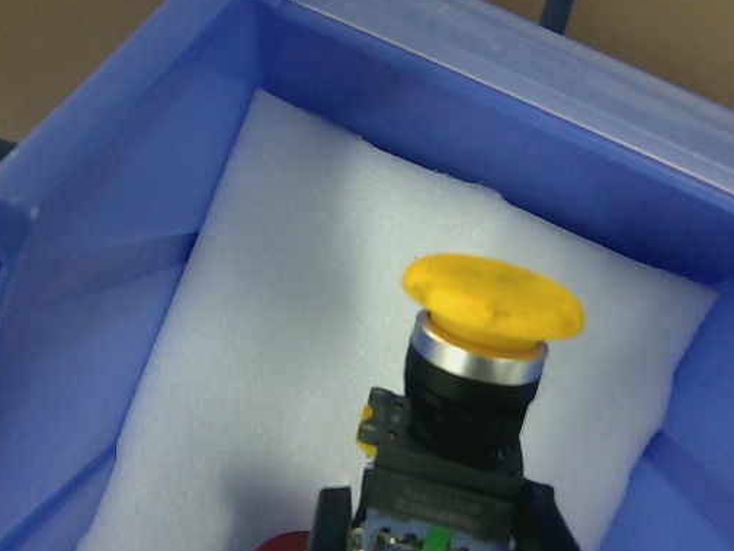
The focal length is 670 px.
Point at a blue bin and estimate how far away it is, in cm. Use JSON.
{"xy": [70, 253], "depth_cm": 14.8}
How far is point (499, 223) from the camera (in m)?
0.24
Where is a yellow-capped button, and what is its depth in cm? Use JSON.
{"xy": [490, 307], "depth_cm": 14.5}
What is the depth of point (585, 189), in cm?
21.9
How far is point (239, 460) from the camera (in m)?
0.25
